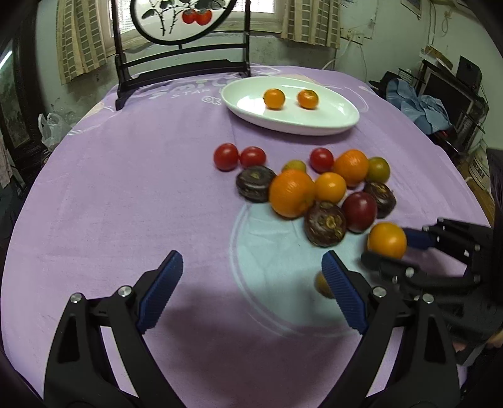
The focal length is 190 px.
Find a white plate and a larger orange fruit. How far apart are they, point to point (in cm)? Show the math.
White plate: pixel (334, 115), depth ≈ 32.1 cm
Larger orange fruit: pixel (292, 189), depth ≈ 15.9 cm
Difference in the image plane ≈ 19.7 cm
Depth difference = 32.1 − 15.9 = 16.2 cm
Distance = √(difference in the image plane² + depth difference²) = √(19.7² + 16.2²) = 25.5 cm
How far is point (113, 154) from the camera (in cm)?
23.2
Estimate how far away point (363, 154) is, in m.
0.195
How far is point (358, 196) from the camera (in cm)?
16.1
